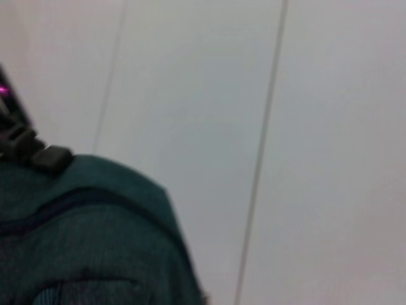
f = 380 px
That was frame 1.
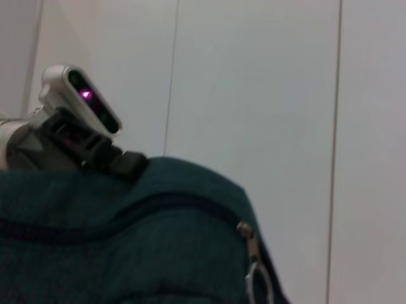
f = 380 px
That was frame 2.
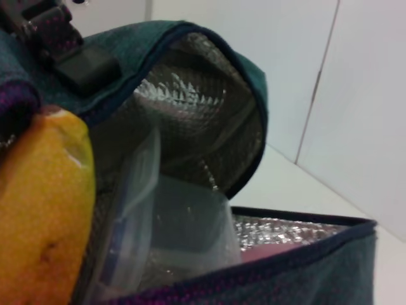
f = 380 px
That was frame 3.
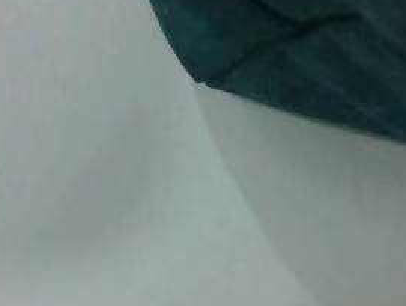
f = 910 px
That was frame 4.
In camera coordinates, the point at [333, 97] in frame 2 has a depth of 0.567 m.
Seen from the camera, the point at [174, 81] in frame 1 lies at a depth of 0.700 m.
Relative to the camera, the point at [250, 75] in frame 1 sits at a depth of 0.608 m.
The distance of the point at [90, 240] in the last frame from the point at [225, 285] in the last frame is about 0.033 m.
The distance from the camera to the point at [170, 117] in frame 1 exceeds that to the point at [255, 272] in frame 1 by 0.144 m.
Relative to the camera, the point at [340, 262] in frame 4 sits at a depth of 0.209 m.
